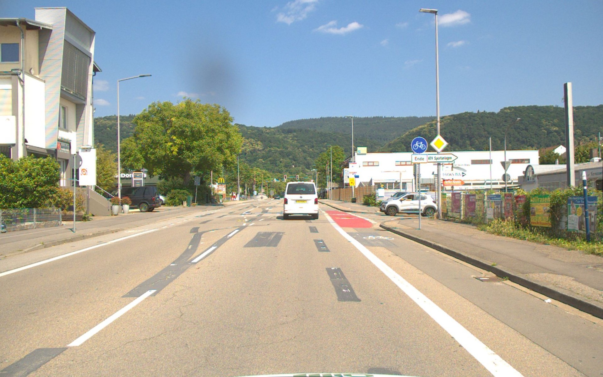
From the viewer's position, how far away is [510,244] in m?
12.6

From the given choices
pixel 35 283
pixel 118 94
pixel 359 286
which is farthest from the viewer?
pixel 118 94

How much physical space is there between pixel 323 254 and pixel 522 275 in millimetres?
5025

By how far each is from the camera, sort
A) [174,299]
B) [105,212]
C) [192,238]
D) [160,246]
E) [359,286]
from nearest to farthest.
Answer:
[174,299] → [359,286] → [160,246] → [192,238] → [105,212]

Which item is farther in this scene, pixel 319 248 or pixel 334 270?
pixel 319 248

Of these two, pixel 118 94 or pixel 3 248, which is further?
pixel 118 94

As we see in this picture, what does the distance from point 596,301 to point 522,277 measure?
1.99 metres

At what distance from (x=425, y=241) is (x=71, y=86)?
95.4 feet

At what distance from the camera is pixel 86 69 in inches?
1465

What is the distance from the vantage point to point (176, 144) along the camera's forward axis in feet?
177

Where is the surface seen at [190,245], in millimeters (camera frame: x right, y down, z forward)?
(-3433, 1690, 14961)

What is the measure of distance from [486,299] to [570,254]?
14.1 ft

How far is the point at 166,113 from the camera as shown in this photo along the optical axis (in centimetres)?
5506

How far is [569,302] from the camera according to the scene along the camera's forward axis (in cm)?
711

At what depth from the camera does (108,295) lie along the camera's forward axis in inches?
308

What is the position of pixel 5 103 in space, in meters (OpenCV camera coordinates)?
(-17.71, -4.61, 29.88)

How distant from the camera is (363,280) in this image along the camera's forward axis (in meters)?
8.88

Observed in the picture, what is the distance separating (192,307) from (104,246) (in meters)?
10.7

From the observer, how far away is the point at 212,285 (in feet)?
27.4

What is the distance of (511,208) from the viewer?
52.9 feet

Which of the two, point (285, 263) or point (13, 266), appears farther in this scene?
point (13, 266)

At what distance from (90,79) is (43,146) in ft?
24.7

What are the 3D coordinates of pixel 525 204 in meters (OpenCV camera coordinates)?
(6.49, 0.53, 15.00)
